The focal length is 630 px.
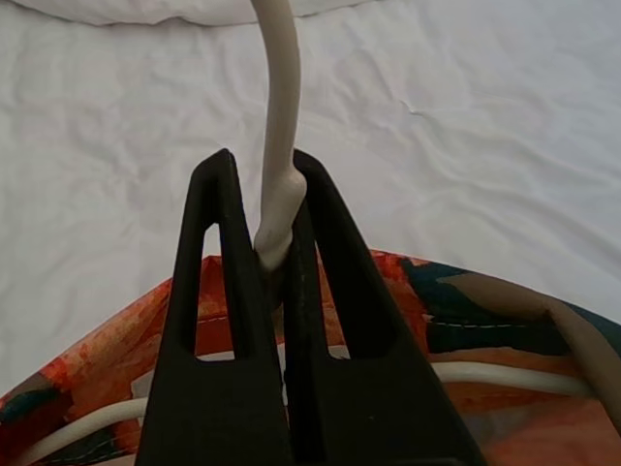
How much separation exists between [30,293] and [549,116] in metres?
0.52

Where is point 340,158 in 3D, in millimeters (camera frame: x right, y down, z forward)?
(27, -73, 628)

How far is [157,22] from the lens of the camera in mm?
779

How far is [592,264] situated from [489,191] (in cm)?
10.3

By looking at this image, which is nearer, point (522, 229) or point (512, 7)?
point (522, 229)

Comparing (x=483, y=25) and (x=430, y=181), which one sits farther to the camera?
(x=483, y=25)

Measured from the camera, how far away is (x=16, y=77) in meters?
0.73

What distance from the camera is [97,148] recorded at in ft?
2.12

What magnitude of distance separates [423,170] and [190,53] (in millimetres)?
332

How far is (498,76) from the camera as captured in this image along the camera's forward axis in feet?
2.31

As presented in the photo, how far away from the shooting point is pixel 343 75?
2.354 feet

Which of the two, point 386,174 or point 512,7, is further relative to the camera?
point 512,7

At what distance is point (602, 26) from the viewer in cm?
76.3

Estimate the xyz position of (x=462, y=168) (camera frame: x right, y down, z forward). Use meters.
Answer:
(0.138, -0.061, 0.615)

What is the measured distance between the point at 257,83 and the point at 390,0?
235 millimetres

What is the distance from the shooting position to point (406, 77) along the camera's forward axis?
70.9cm

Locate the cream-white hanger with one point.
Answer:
[274, 35]

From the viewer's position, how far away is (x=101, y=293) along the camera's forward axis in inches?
20.56
